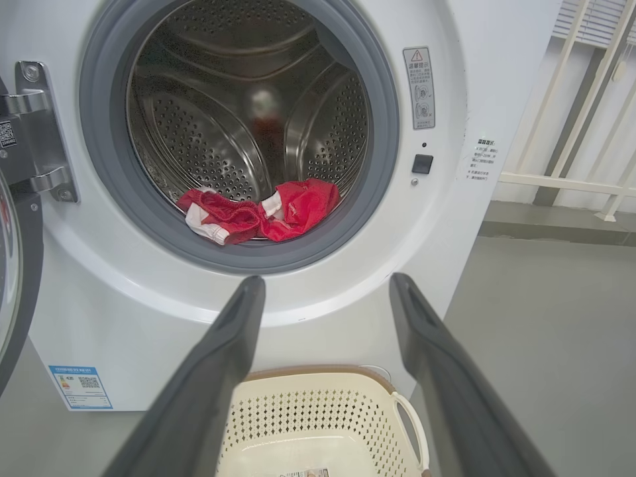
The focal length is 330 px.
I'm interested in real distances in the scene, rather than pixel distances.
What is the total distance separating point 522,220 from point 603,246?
344 millimetres

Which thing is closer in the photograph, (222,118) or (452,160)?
(452,160)

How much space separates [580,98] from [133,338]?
1.63 meters

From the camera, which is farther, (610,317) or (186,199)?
(610,317)

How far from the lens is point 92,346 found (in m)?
0.45

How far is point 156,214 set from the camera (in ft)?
1.25

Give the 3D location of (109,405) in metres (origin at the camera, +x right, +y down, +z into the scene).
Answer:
(-0.334, 0.268, 0.516)

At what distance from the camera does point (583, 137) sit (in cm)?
122.9

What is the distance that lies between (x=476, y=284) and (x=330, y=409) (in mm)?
646

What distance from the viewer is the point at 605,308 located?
35.68 inches

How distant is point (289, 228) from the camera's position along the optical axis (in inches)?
18.11

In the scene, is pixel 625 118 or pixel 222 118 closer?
pixel 222 118

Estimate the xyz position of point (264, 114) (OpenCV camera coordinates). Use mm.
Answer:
(-98, -228, 593)

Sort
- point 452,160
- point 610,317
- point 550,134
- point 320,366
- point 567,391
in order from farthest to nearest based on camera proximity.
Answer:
point 550,134 > point 610,317 > point 567,391 > point 320,366 > point 452,160

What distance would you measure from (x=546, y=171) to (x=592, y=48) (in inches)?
19.05

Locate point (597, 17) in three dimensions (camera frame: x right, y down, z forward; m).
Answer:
(0.975, -0.774, 1.028)

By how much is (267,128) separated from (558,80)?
1.20 meters

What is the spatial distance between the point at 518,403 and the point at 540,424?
1.88 inches

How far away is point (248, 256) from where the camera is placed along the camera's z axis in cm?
41.9

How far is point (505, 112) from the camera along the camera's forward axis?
1.086 ft

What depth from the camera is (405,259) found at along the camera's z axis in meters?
0.42

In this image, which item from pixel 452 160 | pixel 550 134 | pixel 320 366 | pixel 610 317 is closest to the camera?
pixel 452 160

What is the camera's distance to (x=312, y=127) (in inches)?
24.36
